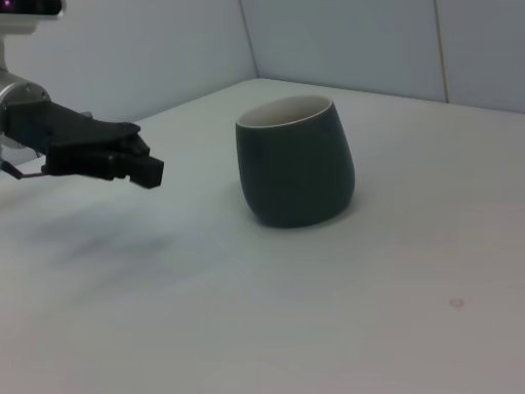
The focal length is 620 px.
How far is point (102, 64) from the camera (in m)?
0.90
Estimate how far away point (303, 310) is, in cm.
39.3
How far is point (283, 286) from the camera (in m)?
0.42
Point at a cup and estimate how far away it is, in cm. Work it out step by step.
Location: (295, 164)
Edge pixels: (240, 173), (349, 151)
Size in the image = √((349 − 240)² + (173 − 151)²) = 111 px
Physical size ≈ 9.0 cm
Distance = focal length × physical size / size in the image = 620 × 9.0 / 111 = 50.3 cm
